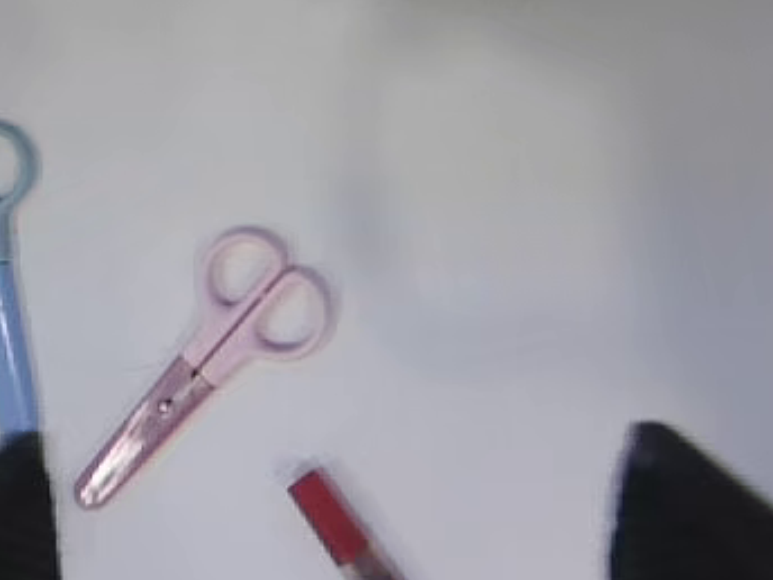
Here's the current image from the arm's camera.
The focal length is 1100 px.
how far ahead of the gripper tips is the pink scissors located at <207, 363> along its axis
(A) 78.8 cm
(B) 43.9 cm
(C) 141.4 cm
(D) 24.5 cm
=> (D)
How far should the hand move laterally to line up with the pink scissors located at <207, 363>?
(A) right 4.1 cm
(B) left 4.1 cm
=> (B)
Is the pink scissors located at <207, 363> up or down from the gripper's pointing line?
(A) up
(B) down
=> (B)
